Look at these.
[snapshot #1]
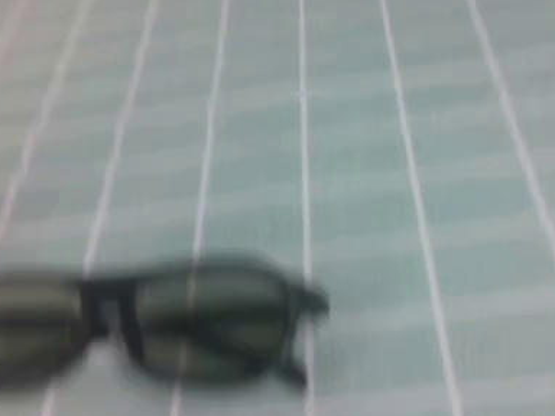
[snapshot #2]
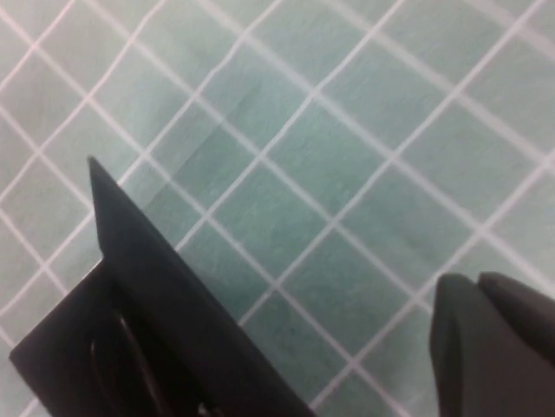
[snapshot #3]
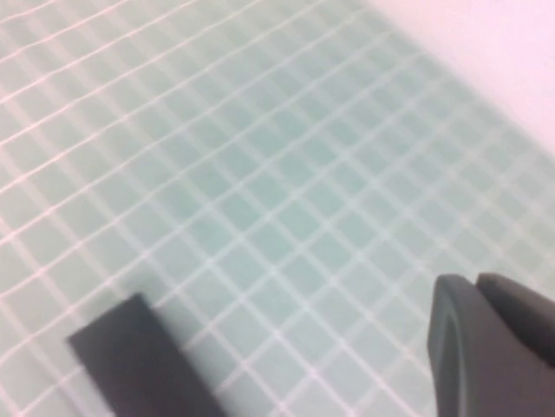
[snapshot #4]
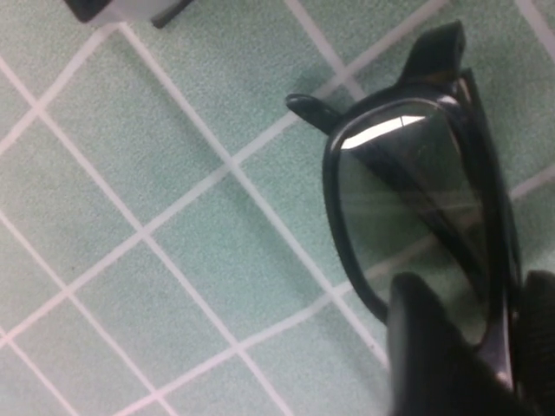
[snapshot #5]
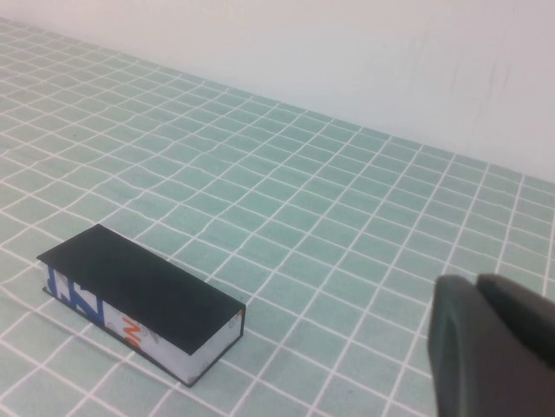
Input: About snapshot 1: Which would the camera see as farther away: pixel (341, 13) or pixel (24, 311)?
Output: Pixel (341, 13).
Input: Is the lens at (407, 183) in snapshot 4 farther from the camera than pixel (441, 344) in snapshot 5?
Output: Yes.
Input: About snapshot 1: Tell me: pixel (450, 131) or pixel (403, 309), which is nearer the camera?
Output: Pixel (403, 309).
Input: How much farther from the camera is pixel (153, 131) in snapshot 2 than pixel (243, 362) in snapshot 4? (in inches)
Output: 4.8 in.
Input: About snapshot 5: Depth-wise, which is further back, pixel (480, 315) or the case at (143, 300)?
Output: The case at (143, 300).
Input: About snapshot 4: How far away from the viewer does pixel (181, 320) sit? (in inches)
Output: Approx. 7.0 in.
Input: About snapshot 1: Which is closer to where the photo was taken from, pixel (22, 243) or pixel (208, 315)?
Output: Pixel (208, 315).
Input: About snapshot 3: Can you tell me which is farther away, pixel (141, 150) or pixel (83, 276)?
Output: Pixel (141, 150).
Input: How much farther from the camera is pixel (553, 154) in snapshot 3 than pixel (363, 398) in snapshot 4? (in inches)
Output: 19.0 in.
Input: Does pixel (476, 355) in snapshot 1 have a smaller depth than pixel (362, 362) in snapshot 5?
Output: Yes.
